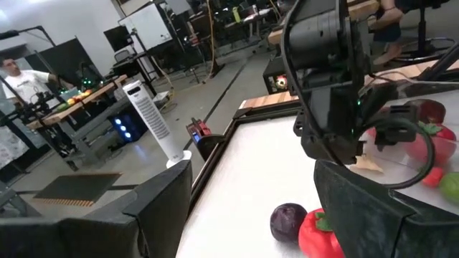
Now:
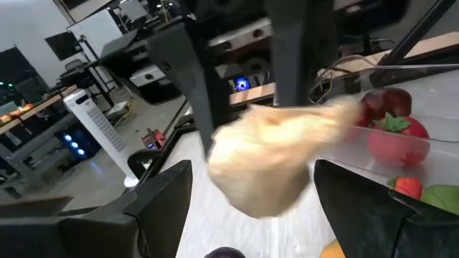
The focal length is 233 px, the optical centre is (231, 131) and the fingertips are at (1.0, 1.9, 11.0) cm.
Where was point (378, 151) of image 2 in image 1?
[412, 150]
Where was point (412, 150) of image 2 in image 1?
[441, 149]
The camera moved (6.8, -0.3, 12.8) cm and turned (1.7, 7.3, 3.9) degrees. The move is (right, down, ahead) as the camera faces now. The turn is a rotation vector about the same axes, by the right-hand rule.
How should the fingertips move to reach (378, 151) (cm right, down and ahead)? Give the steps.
In image 1: (412, 150)
Lens distortion: small
With the camera's turn undone = (412, 150) rotated by (-1.7, -7.3, -3.9) degrees = (370, 145)
Disparity in x = 370 - 378 = -8 px, too small to triangulate
Depth by eye ≈ 30.1 cm
Right of the camera ≈ 19.1 cm
Down from the camera ≈ 2.7 cm
From the fingertips = (right, down, depth) - fingertips = (19.1, 2.7, 30.1) - (1.0, 1.9, 11.0) = (18.1, 0.8, 19.1) cm
Would closing now pinch that exact spot? no
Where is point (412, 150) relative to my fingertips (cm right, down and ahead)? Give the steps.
In image 1: (441, 149)
Lens distortion: small, but the point shifts too little to triangulate reliably
Depth by eye ≈ 26.4 cm
Right of the camera ≈ 20.8 cm
Down from the camera ≈ 2.3 cm
From the fingertips = (right, down, depth) - fingertips = (20.8, 2.3, 26.4) - (1.0, 1.9, 11.0) = (19.8, 0.4, 15.4) cm
Would closing now pinch that exact spot? no
